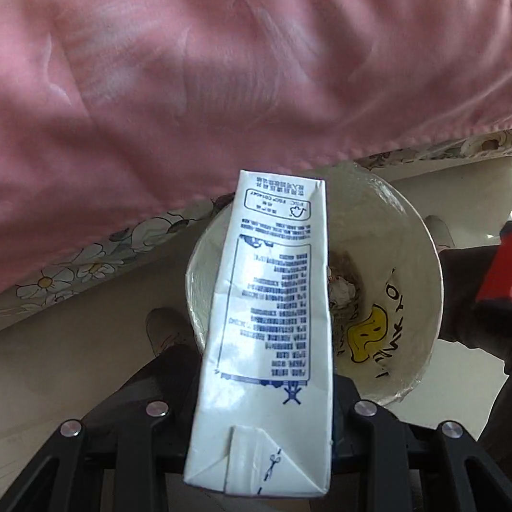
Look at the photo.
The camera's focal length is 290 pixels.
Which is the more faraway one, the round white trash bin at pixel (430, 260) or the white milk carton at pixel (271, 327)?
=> My answer is the round white trash bin.
